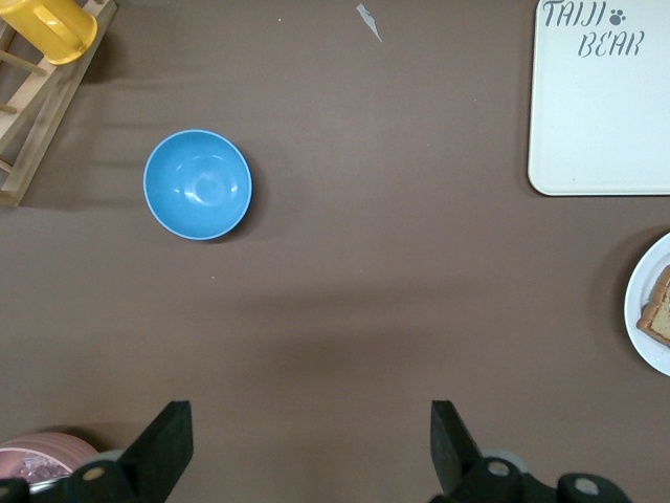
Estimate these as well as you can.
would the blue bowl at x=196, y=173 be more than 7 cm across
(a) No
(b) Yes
b
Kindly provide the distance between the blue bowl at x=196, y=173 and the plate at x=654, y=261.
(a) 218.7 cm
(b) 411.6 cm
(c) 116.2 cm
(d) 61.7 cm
d
